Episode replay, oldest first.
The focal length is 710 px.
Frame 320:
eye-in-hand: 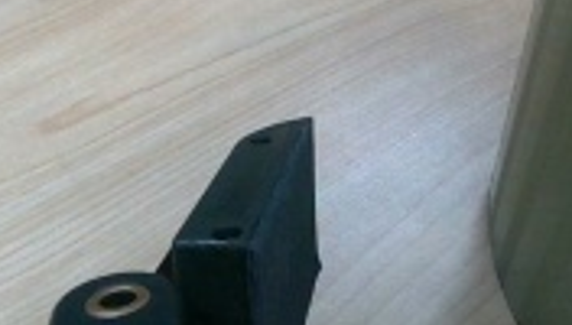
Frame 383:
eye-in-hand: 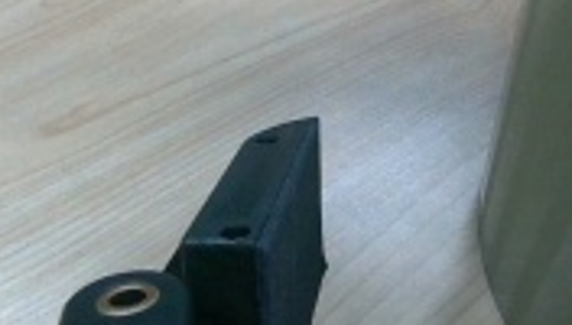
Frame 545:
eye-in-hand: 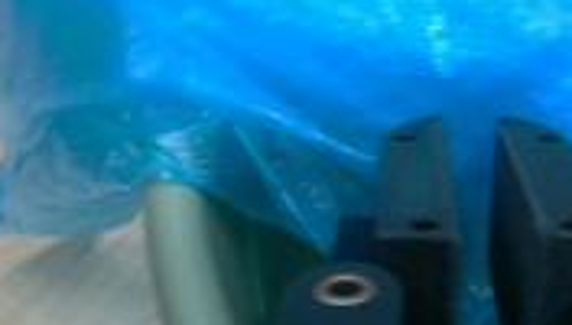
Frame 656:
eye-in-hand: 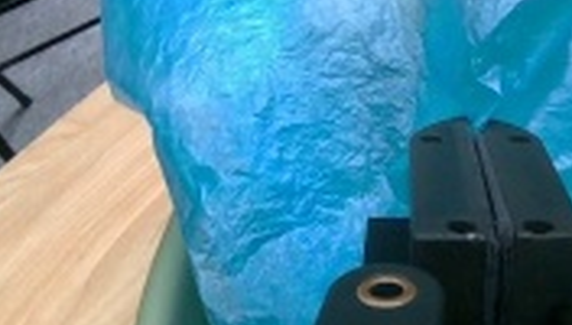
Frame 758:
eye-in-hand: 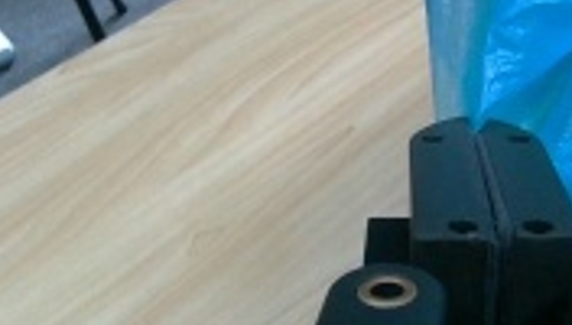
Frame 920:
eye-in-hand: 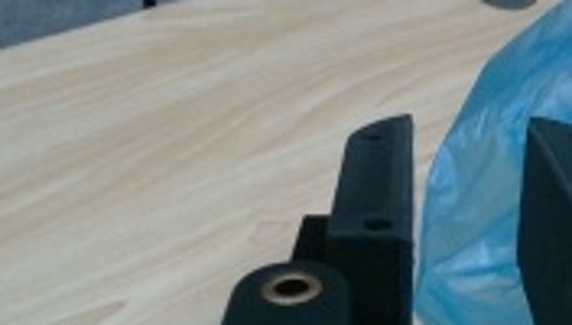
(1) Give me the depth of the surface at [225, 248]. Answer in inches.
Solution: approximately 13.7 inches
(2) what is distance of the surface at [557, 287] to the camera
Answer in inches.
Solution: approximately 3.3 inches
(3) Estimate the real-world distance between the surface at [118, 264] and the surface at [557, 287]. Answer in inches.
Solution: approximately 11.1 inches
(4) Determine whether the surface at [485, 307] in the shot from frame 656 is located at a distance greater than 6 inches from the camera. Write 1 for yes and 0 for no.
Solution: 0
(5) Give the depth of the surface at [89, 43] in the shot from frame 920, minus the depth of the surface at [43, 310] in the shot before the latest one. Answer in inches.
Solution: 3.3 inches
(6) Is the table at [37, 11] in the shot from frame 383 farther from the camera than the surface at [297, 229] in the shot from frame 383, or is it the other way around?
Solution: the table at [37, 11] in the shot from frame 383
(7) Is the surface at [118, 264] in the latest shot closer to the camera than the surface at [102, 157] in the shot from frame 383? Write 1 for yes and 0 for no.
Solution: 0
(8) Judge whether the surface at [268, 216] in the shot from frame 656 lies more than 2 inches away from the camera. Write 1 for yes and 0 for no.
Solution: 1
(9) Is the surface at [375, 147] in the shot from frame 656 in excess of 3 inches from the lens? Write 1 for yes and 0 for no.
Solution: 1
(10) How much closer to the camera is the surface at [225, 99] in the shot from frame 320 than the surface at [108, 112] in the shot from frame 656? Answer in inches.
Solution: 10.4 inches
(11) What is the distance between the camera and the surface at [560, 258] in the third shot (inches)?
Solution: approximately 2.8 inches
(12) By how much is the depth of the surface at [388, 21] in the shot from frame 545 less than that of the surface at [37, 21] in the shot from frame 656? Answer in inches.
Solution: 63.6 inches
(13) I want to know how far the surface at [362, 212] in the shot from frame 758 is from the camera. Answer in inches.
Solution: approximately 14.1 inches
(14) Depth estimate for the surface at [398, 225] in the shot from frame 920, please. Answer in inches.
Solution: approximately 3.0 inches
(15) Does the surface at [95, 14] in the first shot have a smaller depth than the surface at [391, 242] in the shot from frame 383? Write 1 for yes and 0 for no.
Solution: 0
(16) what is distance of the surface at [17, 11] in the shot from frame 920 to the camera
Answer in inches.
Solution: approximately 57.2 inches
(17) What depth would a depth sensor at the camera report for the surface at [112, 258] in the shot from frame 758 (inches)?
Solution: approximately 14.7 inches
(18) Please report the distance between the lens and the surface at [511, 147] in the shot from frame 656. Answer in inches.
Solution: approximately 4.1 inches
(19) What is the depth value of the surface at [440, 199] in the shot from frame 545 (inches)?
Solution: approximately 3.2 inches
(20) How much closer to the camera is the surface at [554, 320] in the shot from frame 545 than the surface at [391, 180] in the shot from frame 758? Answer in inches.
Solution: 11.7 inches
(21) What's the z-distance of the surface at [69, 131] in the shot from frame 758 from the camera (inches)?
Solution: approximately 17.5 inches
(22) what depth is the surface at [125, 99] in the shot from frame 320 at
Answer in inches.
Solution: approximately 9.8 inches
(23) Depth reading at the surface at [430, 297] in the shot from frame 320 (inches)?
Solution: approximately 8.0 inches
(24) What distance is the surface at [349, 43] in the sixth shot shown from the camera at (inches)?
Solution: approximately 17.6 inches
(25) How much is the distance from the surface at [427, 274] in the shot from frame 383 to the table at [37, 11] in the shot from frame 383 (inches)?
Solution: approximately 6.9 inches
